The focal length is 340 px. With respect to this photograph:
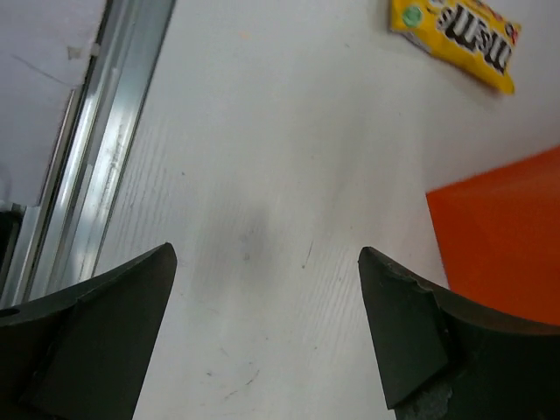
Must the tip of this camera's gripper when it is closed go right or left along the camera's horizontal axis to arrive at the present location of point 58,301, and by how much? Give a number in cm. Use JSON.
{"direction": "left", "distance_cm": 4.8}

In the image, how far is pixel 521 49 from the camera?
310 millimetres

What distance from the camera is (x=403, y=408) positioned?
0.318 ft

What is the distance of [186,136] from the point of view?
0.26 meters

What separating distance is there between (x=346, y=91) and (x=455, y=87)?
4.04 inches

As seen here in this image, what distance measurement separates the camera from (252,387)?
0.29 m

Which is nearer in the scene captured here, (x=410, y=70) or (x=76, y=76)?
(x=76, y=76)

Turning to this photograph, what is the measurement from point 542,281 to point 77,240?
320 mm

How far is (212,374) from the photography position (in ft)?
0.91

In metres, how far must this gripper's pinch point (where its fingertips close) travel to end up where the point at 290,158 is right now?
0.14

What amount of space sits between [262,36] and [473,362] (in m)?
0.27

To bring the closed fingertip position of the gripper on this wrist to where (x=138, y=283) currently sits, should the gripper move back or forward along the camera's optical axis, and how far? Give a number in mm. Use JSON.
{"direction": "back", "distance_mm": 37}

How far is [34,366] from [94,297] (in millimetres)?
23

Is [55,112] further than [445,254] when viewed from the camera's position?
No

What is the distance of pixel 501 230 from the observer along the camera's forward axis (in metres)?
0.23

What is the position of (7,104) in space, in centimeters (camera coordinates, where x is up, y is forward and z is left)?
(7.6, 23.1, 18.6)

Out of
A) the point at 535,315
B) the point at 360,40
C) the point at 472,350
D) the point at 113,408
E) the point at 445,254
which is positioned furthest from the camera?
the point at 445,254

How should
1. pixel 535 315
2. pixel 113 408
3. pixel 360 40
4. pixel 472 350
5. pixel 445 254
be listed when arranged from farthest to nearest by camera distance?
pixel 445 254 > pixel 360 40 > pixel 535 315 > pixel 113 408 > pixel 472 350

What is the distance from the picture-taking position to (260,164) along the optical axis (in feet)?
0.89

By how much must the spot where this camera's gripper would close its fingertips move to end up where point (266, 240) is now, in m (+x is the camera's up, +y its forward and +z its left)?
(-0.004, 0.128, 0.005)

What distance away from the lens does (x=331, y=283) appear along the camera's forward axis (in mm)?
292

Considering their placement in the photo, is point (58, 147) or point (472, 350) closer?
point (472, 350)

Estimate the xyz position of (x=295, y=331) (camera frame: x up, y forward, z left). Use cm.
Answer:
(-9.8, 28.9, -1.3)

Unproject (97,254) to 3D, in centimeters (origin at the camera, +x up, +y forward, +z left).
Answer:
(-2.9, 25.4, 13.6)

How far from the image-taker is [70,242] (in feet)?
0.82

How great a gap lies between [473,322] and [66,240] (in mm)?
268

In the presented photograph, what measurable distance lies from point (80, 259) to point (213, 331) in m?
0.11
